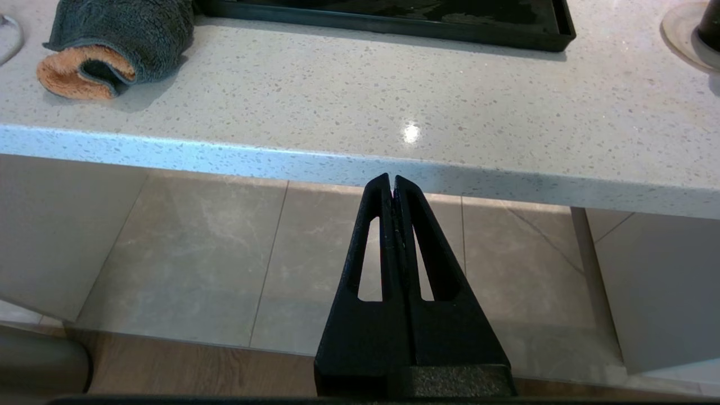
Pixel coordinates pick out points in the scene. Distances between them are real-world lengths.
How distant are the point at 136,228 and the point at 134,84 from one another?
1112 mm

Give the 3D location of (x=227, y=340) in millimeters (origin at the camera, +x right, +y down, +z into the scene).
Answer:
(-379, 386, 1051)

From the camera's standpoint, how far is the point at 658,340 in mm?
859

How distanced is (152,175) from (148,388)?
74.4 centimetres

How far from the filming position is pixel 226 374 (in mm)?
1003

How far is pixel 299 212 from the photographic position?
1.280 m

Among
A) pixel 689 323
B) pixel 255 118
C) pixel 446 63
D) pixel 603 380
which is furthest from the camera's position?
pixel 603 380

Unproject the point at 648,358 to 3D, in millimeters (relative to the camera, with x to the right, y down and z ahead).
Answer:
(713, 374, 887)

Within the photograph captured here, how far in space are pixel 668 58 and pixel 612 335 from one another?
0.994 m

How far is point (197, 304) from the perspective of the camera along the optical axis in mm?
1107

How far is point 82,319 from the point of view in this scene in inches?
42.71

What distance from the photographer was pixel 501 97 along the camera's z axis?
1.015ft

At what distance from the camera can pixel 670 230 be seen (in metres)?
0.863

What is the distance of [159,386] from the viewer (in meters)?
0.985

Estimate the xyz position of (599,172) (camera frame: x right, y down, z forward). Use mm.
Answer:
(178, -25, 268)

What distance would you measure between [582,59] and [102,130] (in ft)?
1.381

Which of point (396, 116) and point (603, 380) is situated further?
point (603, 380)

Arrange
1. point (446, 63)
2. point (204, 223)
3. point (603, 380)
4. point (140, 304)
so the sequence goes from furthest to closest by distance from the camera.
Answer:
point (204, 223) > point (140, 304) > point (603, 380) > point (446, 63)

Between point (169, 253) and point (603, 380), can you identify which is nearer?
point (603, 380)

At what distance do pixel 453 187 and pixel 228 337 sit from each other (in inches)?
38.40

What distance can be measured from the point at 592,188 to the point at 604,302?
105.7 cm

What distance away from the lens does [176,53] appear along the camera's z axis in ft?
1.009

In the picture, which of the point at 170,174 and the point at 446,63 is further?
the point at 170,174
